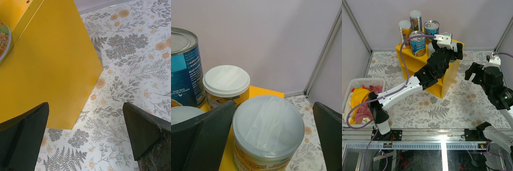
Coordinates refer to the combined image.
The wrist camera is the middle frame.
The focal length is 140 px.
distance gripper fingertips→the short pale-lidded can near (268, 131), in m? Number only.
0.030
